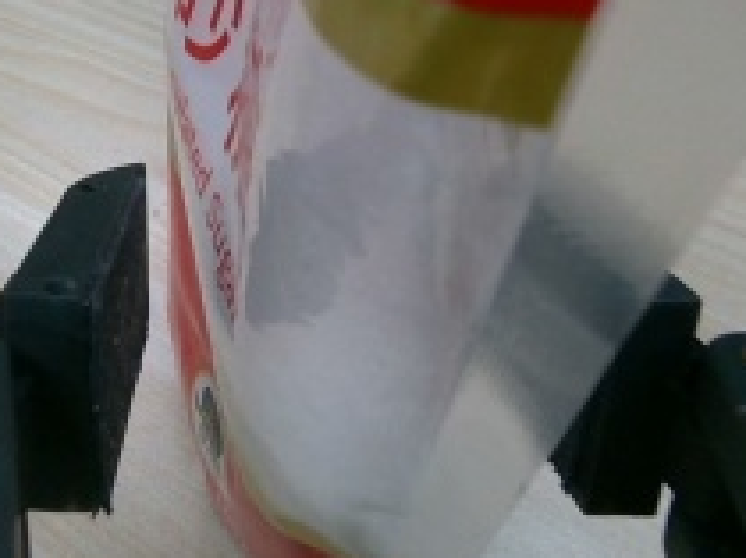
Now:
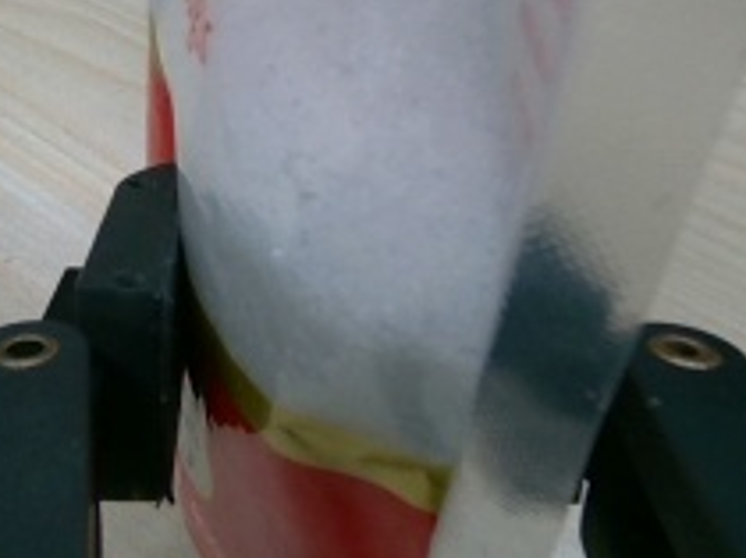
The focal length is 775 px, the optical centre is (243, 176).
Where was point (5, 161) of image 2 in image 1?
[12, 194]
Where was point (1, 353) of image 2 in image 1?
on the gripper
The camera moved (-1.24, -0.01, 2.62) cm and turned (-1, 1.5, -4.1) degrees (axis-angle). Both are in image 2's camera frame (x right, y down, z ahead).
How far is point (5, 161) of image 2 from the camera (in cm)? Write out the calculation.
Match in image 1: (12, 194)
Lens distortion: small
With the camera's turn undone = (12, 194) rotated by (1, -1.5, 4.1) degrees = (-10, 163)
Disparity in x = -10 − 5 = -15 px
Pixels from centre = -10 − 243 = -253 px
Depth = (focal length × move right − pixels from centre × move ahead) / disparity = (775 × (-1.24) − (-253) × 2.62) / (-15) = (-961 − (-662.86)) / (-15) = -298.14 / (-15) = 19.9 cm
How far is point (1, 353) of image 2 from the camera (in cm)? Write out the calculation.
Match in image 1: it moves with the camera, so can't triangulate
Depth by eye ≈ 6.9 cm
